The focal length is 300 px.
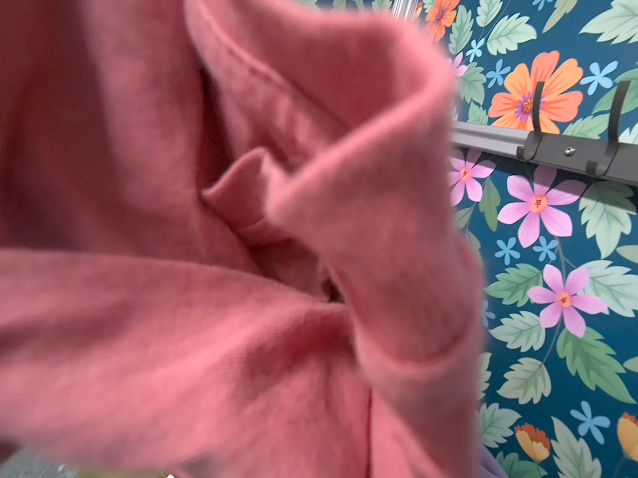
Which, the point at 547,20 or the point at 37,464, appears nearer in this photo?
the point at 37,464

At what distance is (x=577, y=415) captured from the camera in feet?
0.927

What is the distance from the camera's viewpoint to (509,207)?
371mm

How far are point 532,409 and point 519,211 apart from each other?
22.7 centimetres

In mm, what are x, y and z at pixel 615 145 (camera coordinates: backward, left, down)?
(-239, -272, -80)

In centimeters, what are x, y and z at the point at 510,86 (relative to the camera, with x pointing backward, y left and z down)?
(-38.0, -26.6, -19.8)

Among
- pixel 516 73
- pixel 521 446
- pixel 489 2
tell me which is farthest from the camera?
pixel 489 2

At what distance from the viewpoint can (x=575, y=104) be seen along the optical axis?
0.306 metres

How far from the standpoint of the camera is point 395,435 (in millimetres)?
65

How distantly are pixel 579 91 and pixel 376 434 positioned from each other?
420 mm

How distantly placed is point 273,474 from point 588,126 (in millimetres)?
418

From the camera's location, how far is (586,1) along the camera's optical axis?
0.302 m

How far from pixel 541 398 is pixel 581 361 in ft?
0.212

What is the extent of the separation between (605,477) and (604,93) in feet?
1.212

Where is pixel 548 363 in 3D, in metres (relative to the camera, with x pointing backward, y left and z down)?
(-0.312, -0.266, 0.135)

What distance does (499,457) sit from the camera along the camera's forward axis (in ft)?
1.146

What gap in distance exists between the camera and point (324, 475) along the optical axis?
2.39 inches

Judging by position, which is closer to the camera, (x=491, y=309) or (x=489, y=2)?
(x=491, y=309)

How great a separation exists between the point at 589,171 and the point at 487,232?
0.485 ft

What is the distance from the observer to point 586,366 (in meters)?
0.279

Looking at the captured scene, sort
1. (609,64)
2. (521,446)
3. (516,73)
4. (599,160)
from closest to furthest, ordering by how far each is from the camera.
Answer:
(599,160), (609,64), (521,446), (516,73)

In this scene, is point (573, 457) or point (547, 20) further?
point (547, 20)

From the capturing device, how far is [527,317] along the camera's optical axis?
1.108 ft
